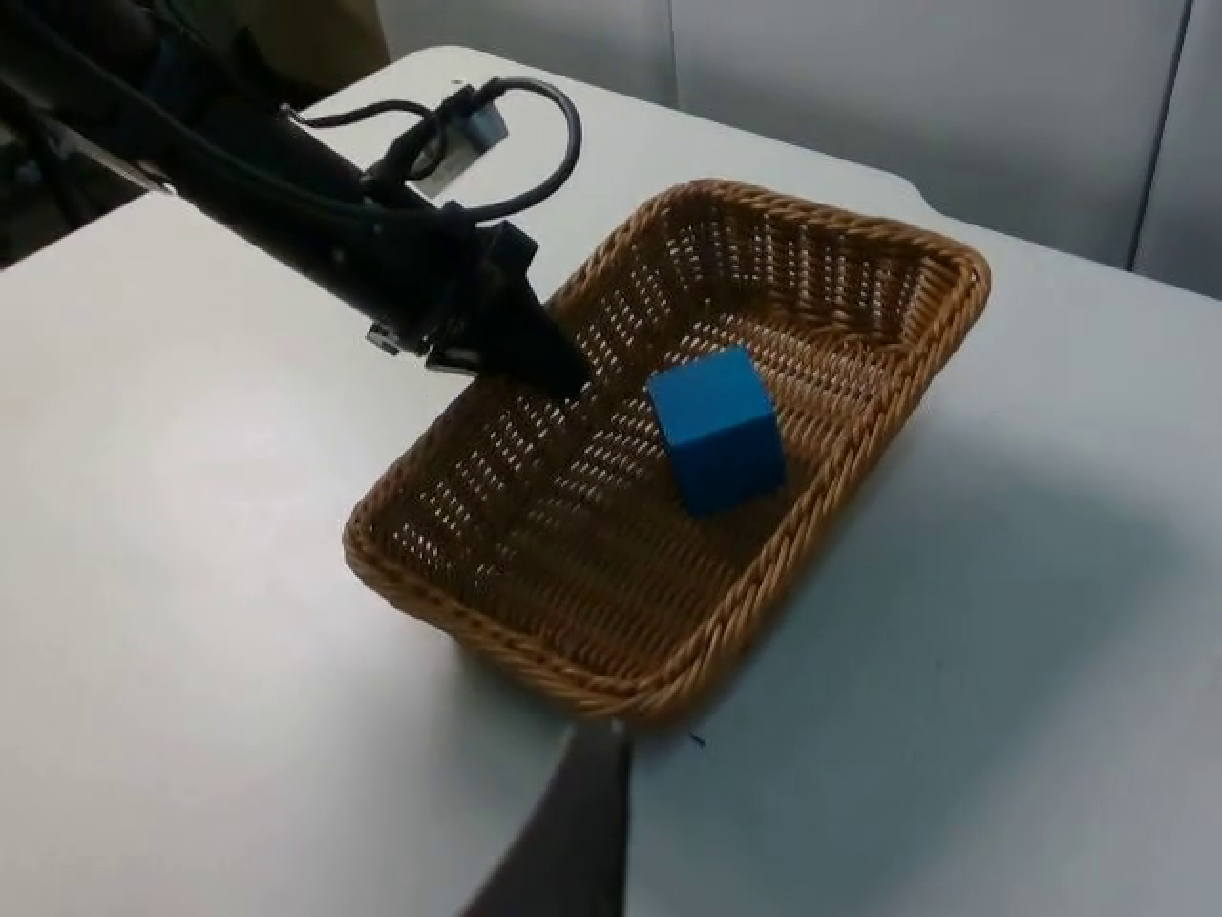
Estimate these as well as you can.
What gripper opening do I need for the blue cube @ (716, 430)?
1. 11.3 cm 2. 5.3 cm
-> 2. 5.3 cm
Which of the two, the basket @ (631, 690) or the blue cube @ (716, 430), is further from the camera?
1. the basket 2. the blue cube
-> 2. the blue cube
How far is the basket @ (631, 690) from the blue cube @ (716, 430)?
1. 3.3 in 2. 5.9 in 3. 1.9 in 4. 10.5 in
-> 2. 5.9 in
